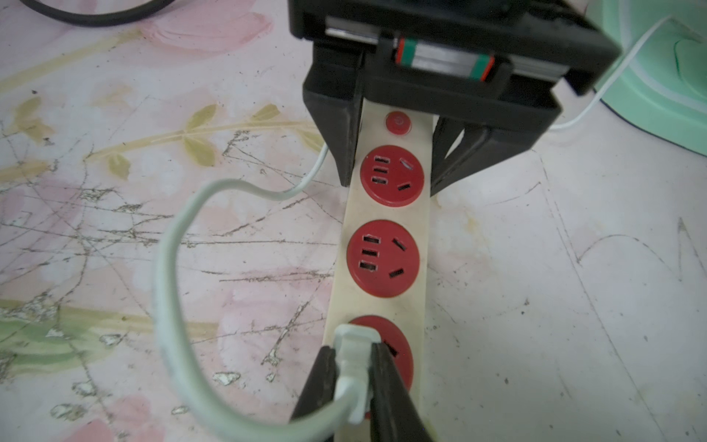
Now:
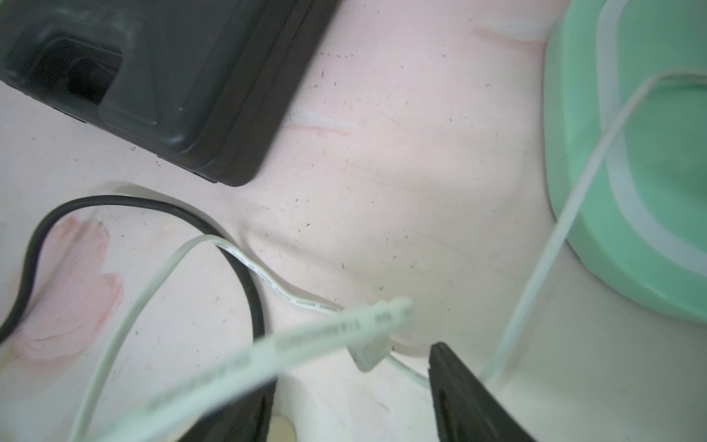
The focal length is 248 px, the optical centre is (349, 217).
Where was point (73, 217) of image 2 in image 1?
out of view
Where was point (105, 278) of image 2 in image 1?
[247, 27]
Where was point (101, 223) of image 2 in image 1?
out of view
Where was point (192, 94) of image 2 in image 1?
out of view
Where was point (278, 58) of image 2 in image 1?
out of view
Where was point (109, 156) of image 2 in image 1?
out of view
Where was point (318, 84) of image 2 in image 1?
out of view
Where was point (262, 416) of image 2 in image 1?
on the gripper
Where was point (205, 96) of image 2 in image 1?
out of view
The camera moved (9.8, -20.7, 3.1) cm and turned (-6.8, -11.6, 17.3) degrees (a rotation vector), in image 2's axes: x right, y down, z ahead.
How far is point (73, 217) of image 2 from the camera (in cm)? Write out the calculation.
Match in image 1: out of view, so can't triangulate
Depth ≈ 21.9 cm
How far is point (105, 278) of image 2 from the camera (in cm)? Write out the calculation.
Match in image 1: (247, 27)
Lens distortion: small, but non-square pixels can throw off triangulation
Depth ≈ 19.8 cm
